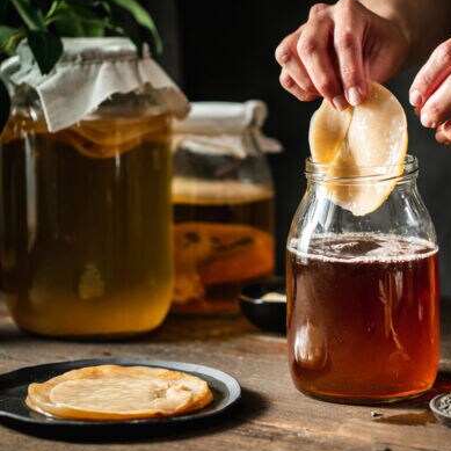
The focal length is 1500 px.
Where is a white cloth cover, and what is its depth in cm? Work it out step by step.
Position in the image: (223, 128)
Edge pixels: (173, 129), (275, 139)
Size in pixels = √((275 - 173)² + (139 - 129)²) = 102 px
Real size ≈ 11.1 cm
Distance = focal length × real size / size in pixels = 1500 × 11.1 / 102 = 163.2 cm
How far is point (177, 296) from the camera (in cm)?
157.7
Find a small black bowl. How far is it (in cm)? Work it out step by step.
Position in the image: (266, 304)
Edge pixels: (259, 283), (274, 332)
Size in pixels = √((274 - 259)² + (332 - 283)²) = 51 px
Real size ≈ 5.0 cm
Distance = focal length × real size / size in pixels = 1500 × 5.0 / 51 = 147.1 cm
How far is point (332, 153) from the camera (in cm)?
126.7
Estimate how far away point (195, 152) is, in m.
1.620
